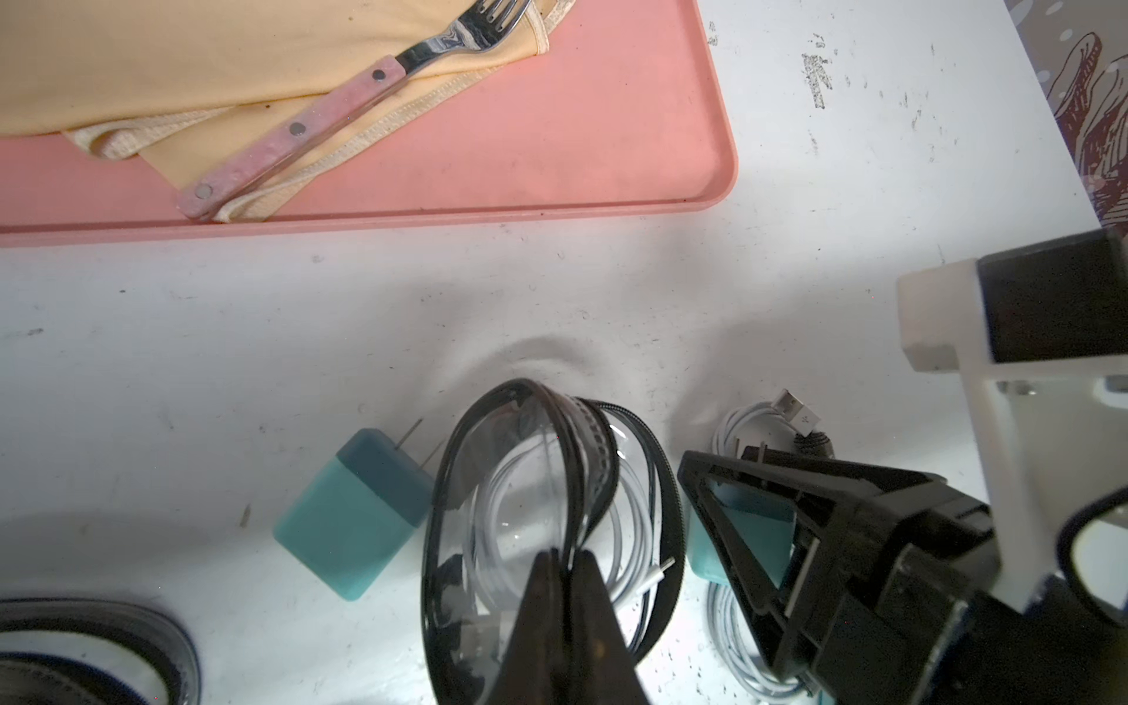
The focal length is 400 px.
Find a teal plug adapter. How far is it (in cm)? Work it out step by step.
Pixel: (354, 513)
Opposite edges: (317, 477), (401, 547)
Apparent size = sqrt((401 - 317)^2 + (547 - 477)^2) = 109 px
Physical size ≈ 3.9 cm
Distance from the camera = focal length * physical size / apparent size = 400 * 3.9 / 109 = 14.3 cm
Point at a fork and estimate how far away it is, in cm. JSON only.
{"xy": [341, 103], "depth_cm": 18.7}
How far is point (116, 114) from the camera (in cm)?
16.3
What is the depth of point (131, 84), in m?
0.166
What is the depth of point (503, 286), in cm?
20.5
